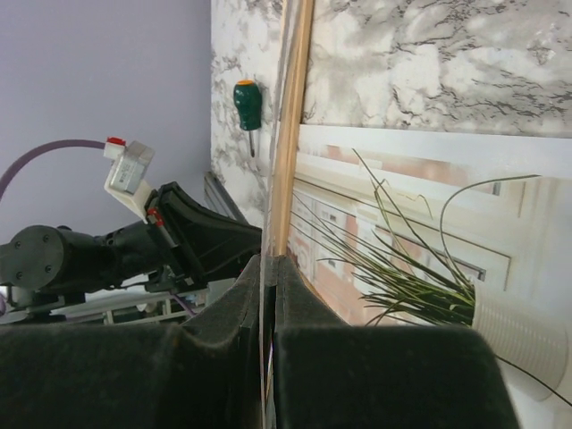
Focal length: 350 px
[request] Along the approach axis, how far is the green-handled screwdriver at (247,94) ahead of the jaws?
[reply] Looks like 311 mm.
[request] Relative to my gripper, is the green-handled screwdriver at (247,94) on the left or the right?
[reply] Confirmed: left.
